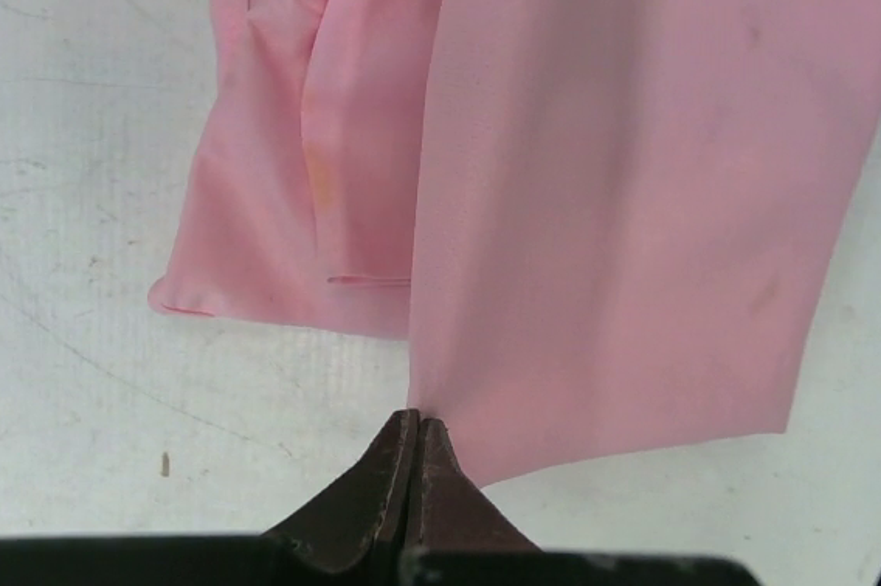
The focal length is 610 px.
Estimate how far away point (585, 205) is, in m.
0.217
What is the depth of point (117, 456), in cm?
26.3
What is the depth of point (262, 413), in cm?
25.9
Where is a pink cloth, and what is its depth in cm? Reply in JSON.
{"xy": [639, 152], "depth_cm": 21.6}
